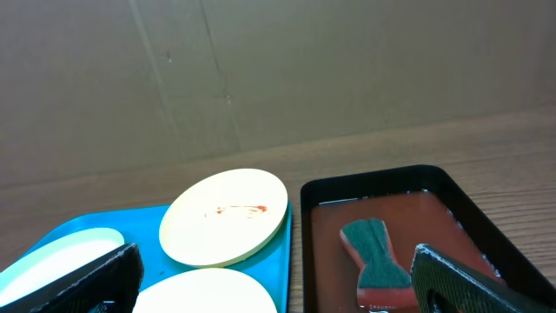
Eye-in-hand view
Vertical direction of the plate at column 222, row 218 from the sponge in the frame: up
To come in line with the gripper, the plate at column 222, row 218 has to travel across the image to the right.
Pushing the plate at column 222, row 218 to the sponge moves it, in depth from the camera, closer
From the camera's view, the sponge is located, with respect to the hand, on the right.
